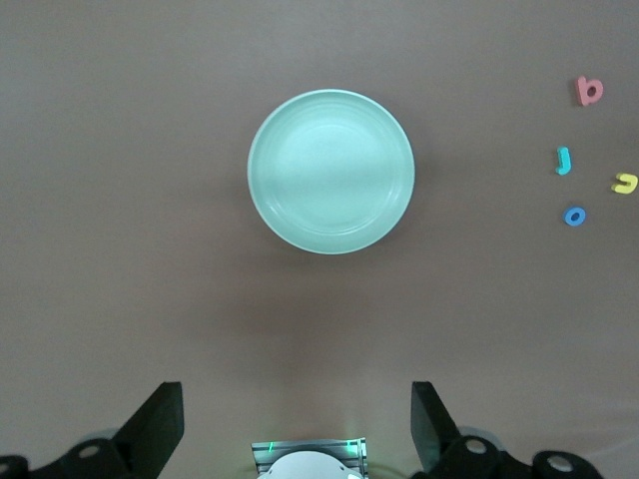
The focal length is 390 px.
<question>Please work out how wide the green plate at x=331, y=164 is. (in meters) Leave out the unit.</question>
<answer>0.197</answer>
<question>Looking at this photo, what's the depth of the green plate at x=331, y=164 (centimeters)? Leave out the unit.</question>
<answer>47.5</answer>
